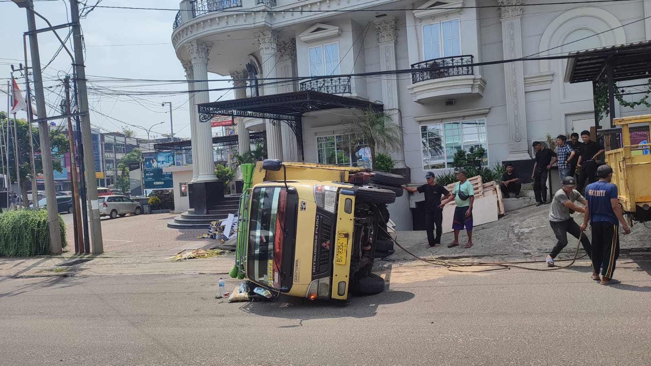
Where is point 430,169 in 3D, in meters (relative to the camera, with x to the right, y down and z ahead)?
(4.13, -0.52, 19.00)

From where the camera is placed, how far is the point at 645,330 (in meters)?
4.87

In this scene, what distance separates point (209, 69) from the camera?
2606 centimetres

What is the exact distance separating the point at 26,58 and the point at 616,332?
91.3 ft

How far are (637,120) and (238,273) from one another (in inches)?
269

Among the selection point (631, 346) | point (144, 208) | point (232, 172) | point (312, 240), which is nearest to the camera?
point (631, 346)

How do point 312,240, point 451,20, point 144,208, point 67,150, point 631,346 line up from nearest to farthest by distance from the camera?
point 631,346 → point 312,240 → point 451,20 → point 144,208 → point 67,150

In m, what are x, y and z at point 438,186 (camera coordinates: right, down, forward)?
(2.53, 0.07, 10.91)

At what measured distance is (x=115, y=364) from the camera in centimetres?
502

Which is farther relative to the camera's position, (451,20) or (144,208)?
(144,208)

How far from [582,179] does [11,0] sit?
16403mm

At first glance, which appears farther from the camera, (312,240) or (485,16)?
(485,16)

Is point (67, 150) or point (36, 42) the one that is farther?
point (67, 150)

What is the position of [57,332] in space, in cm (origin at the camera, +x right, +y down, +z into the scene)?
(-356, 199, 644)

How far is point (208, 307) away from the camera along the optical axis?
7461 mm

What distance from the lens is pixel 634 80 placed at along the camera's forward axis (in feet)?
48.2

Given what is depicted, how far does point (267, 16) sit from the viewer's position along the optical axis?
1989 cm

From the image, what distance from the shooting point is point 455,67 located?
16.5 metres

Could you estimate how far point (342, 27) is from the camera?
19562 mm

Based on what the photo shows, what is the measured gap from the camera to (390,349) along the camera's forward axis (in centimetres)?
485

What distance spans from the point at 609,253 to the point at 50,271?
12.6m

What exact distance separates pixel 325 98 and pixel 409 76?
13.8 ft

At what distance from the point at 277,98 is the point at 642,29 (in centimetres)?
1212
